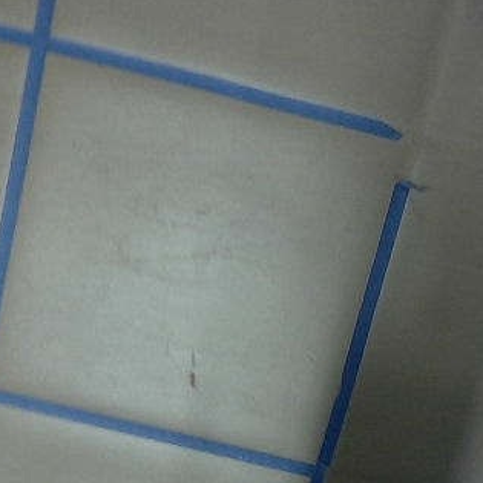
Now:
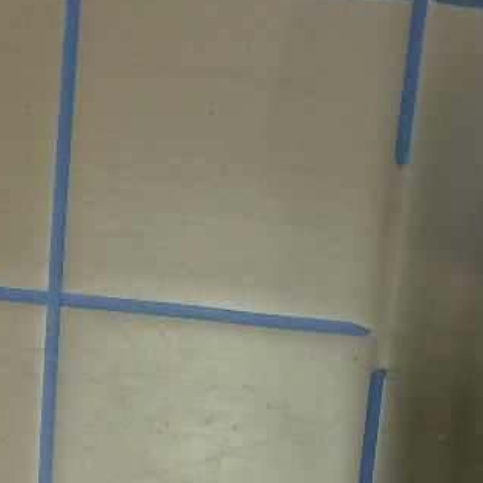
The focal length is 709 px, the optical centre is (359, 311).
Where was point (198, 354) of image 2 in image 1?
[201, 132]
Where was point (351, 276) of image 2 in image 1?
[389, 69]
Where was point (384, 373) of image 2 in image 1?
[409, 186]
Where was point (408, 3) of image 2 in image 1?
out of view
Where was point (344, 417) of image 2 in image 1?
[355, 230]
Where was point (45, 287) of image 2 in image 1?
[30, 25]
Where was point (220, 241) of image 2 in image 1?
[245, 1]
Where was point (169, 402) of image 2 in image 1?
[160, 182]
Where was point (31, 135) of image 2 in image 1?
out of view
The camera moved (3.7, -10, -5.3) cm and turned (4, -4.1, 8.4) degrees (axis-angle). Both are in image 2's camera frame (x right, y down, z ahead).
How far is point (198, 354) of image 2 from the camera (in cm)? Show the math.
Match in image 1: (201, 132)
Lens distortion: small
With the camera's turn undone = (201, 132) rotated by (-4, 4.1, -8.4) degrees = (235, 206)
Parallax in y = 206 − 354 = -148 px
Pixels from centre = 206 − 311 = -105 px
Depth = (focal length × move down − pixels from centre × move ahead) / parallax = (709 × (-10) − (-105) × (-5.3)) / (-148) = (-7090 − 556.5) / (-148) = -7646.5 / (-148) = 51.7 cm
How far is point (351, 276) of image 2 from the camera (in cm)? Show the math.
Match in image 1: (389, 69)
Lens distortion: small
With the camera's turn undone = (389, 69) rotated by (-4, 4.1, -8.4) degrees = (407, 117)
Parallax in y = 117 − 276 = -159 px
Pixels from centre = 117 − 311 = -194 px
Depth = (focal length × move down − pixels from centre × move ahead) / parallax = (709 × (-10) − (-194) × (-5.3)) / (-159) = (-7090 − 1028.2) / (-159) = -8118.2 / (-159) = 51.1 cm
